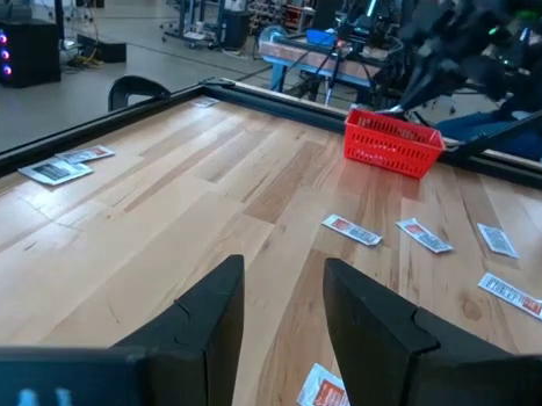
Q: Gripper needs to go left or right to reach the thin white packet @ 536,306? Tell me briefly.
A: Going by the photo, right.
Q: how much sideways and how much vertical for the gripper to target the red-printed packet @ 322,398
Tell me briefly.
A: I'd say 3.1 cm right and 13.8 cm down.
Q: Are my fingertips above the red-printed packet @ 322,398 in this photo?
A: Yes.
